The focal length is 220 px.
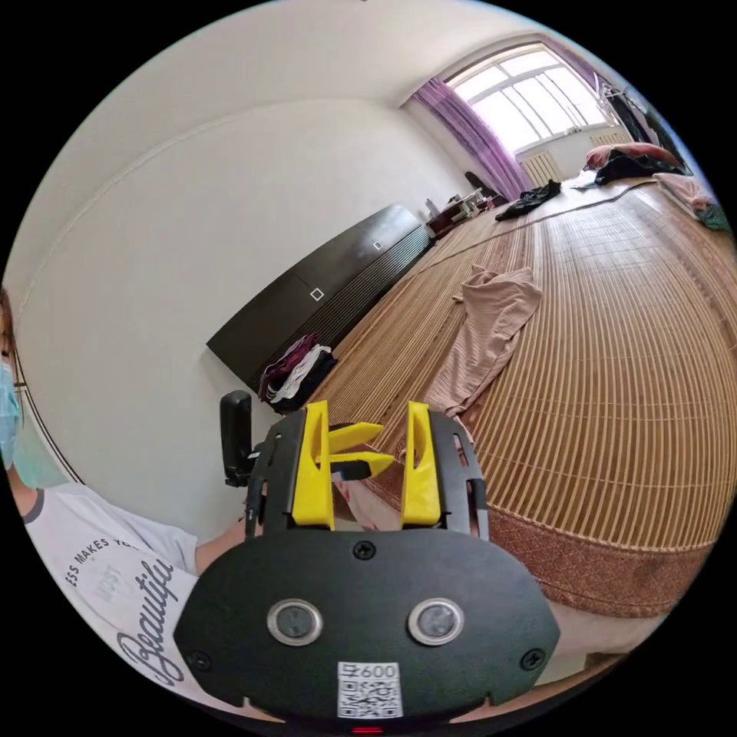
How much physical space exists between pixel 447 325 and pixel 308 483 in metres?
0.56

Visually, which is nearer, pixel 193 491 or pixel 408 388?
pixel 408 388

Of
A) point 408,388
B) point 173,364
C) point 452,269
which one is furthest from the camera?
point 173,364

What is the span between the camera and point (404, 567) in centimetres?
3.9

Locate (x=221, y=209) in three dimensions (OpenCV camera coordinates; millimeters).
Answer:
(-1104, -1255, 1095)

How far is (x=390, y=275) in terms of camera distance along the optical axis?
166.8 centimetres

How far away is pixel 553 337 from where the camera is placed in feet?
0.89

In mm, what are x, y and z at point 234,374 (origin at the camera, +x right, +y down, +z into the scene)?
(-866, -14, 1244)

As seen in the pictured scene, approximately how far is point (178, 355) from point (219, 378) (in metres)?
0.33

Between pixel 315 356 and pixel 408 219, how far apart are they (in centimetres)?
184.3

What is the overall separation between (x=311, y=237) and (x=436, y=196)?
188.1 centimetres

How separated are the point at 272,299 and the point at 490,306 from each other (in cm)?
128.8

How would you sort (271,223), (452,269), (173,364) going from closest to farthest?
(452,269)
(173,364)
(271,223)

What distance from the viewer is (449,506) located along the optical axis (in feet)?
0.19

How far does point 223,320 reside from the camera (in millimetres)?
1195

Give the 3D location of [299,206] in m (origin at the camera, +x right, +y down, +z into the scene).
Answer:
(-0.562, -1.382, 1.381)

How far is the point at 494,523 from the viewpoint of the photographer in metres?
0.17

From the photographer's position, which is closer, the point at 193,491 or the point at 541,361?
the point at 541,361

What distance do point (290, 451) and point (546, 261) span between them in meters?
0.67

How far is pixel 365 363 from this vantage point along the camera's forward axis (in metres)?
0.75

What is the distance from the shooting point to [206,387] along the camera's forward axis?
3.803 feet

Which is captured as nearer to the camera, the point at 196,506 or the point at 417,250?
the point at 196,506

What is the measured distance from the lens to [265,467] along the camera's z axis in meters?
0.07
